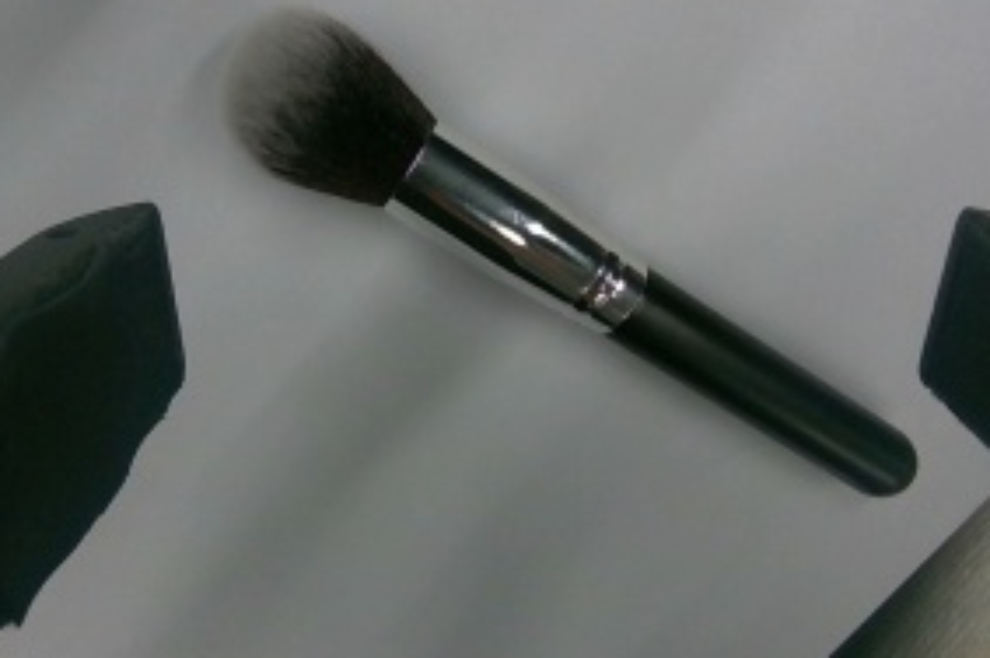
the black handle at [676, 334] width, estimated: 15mm
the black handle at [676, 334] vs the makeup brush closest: the makeup brush
